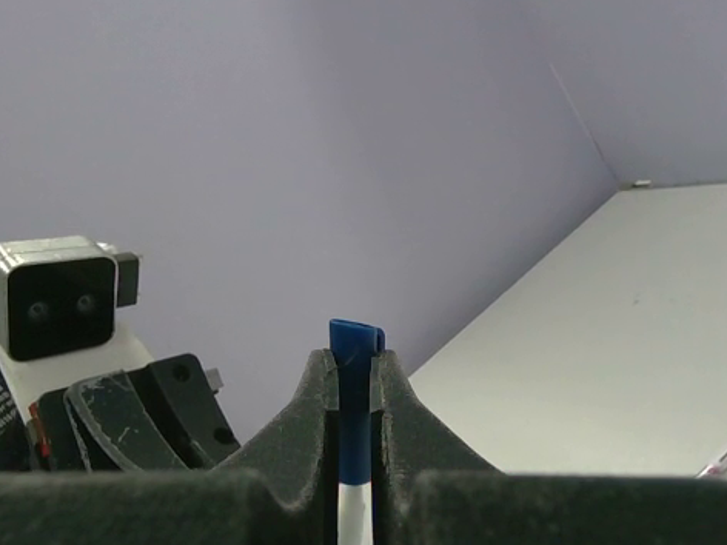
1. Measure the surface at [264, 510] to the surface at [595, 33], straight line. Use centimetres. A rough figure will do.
roughly 87 centimetres
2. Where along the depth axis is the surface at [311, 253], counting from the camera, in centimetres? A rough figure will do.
roughly 79 centimetres
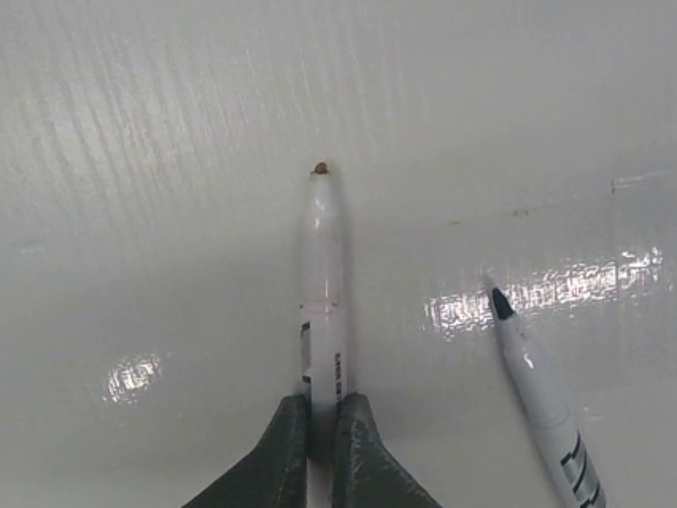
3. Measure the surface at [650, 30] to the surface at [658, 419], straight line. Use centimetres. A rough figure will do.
roughly 9 centimetres
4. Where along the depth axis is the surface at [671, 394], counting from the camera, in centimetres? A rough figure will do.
roughly 14 centimetres
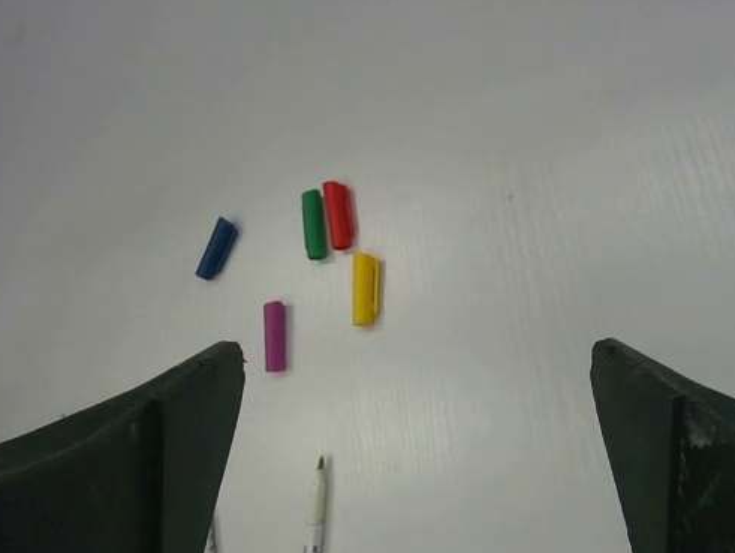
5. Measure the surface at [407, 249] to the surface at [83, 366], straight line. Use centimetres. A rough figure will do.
roughly 27 centimetres
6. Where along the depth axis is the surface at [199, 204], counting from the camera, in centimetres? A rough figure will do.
roughly 42 centimetres
